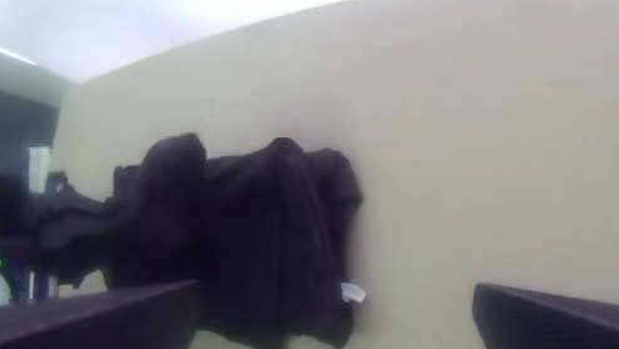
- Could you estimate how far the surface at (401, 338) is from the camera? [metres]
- 0.325 metres
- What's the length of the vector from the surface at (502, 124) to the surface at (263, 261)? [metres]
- 0.227 metres
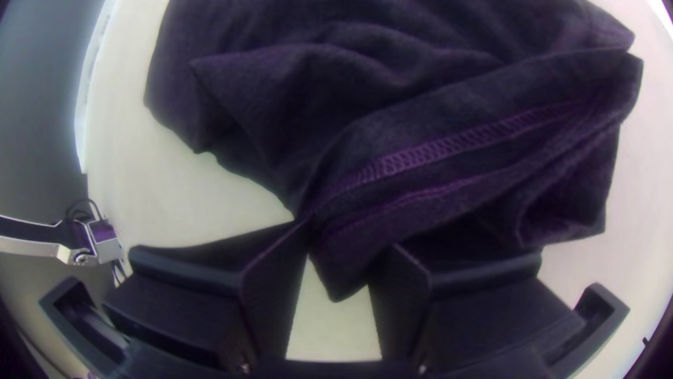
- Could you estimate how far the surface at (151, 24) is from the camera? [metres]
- 0.219 metres
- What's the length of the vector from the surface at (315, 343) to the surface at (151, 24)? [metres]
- 0.426 metres
